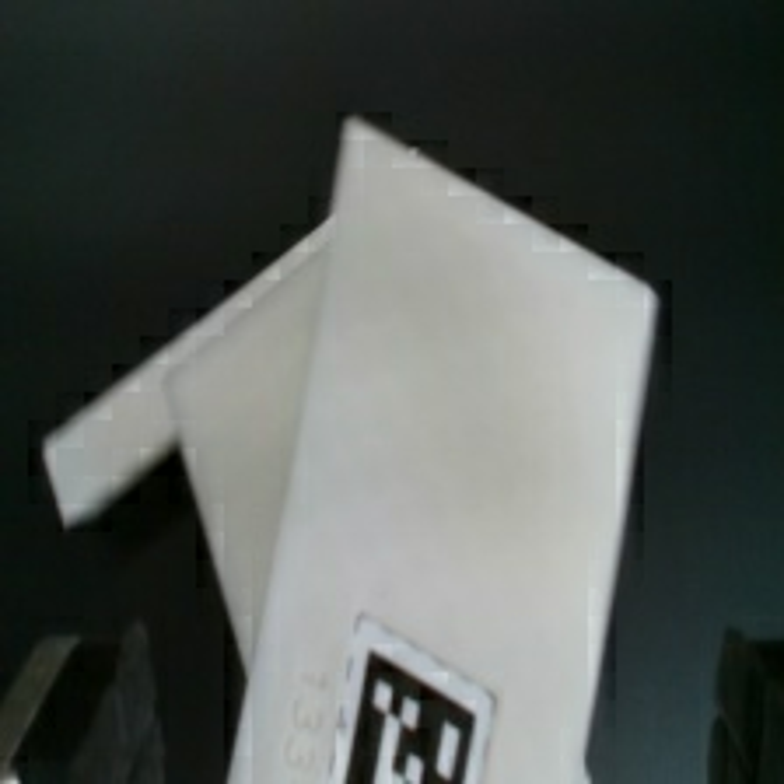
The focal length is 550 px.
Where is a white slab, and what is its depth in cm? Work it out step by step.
Pixel: (460, 470)
Endpoints: (295, 453), (622, 511)
Apparent size = √((622 - 295)² + (511 - 453)²) = 332 px
Actual size ≈ 5.9 cm
Distance = focal length · actual size / apparent size = 550 · 5.9 / 332 = 9.8 cm
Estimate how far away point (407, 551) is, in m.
0.097
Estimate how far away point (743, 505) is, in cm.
23.6
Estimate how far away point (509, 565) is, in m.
0.098
